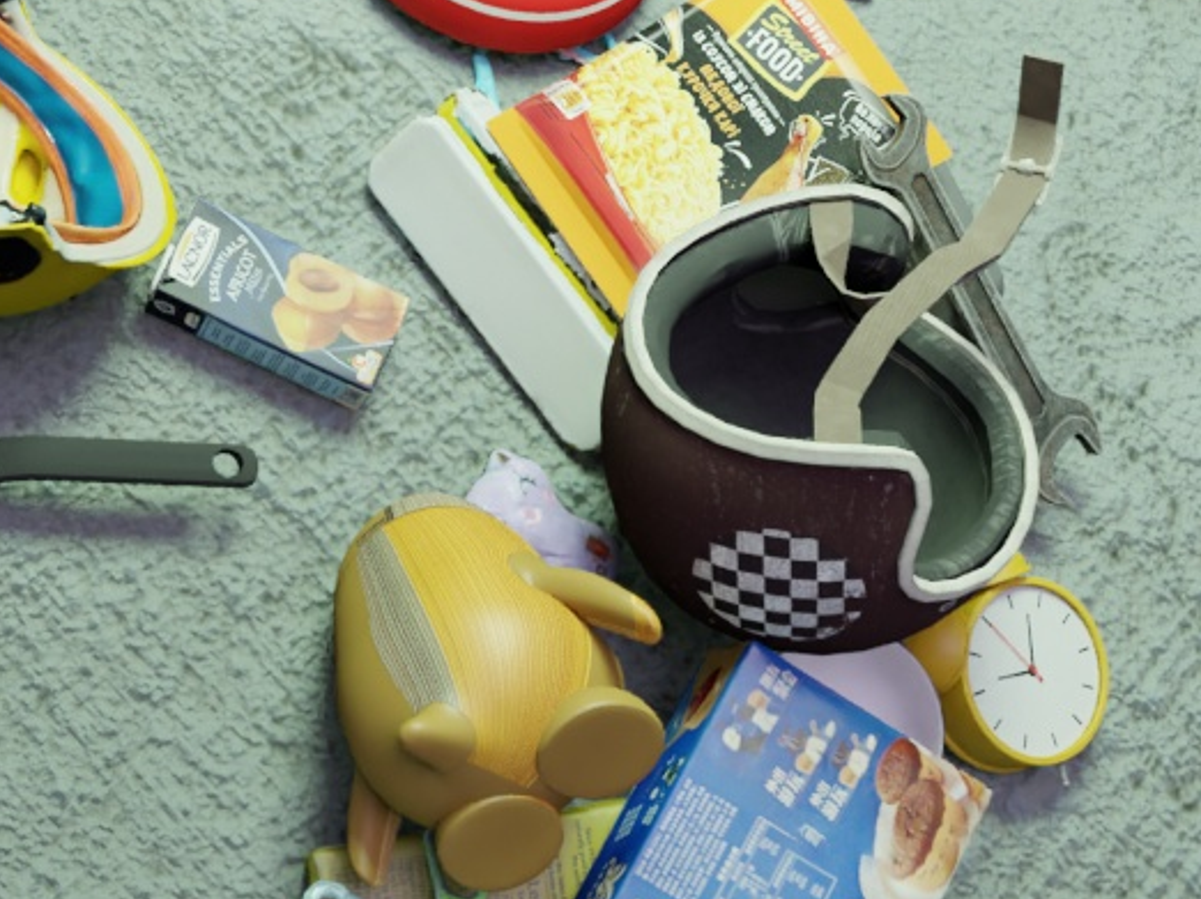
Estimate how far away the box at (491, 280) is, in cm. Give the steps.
Endpoints: (377, 152), (598, 440)
Actual span ≈ 20.7 cm
Span in pixels = sqrt((598 - 377)^2 + (440 - 152)^2) = 363 px
Focal length ≈ 2110 px
Depth = focal length * actual span / span in pixels = 2110 * 20.7 / 363 = 120.3 cm
